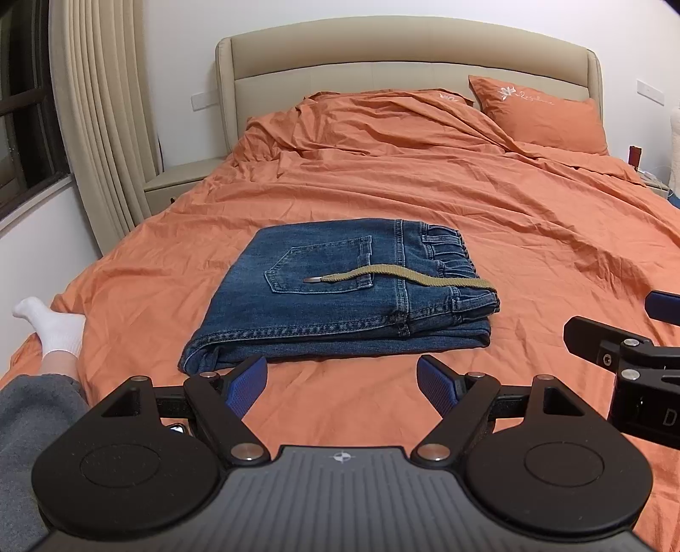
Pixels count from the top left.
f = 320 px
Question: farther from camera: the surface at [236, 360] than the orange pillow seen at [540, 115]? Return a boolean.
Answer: false

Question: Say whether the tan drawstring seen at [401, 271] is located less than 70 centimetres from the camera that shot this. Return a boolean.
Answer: true

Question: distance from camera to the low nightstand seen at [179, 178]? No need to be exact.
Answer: 129 centimetres

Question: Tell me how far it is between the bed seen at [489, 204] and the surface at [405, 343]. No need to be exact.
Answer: 44 centimetres

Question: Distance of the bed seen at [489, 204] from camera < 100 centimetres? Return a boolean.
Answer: true

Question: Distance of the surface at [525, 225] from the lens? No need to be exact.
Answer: 49 centimetres

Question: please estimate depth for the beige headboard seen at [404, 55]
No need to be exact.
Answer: 109 centimetres

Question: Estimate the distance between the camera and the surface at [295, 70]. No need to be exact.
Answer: 115 centimetres

